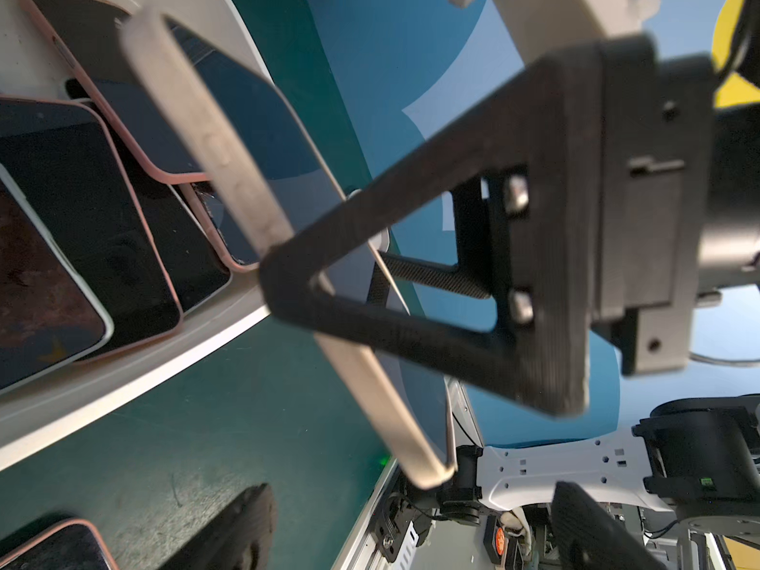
Compute the x-y correction (tool frame, no approach) needed to point the gripper at the top pink-cased phone located at (79, 22). Measure in inches. -> 8.9 to the left, 5.7 up
distance from camera to the top pink-cased phone located at (79, 22) (inches)? -> 8.6
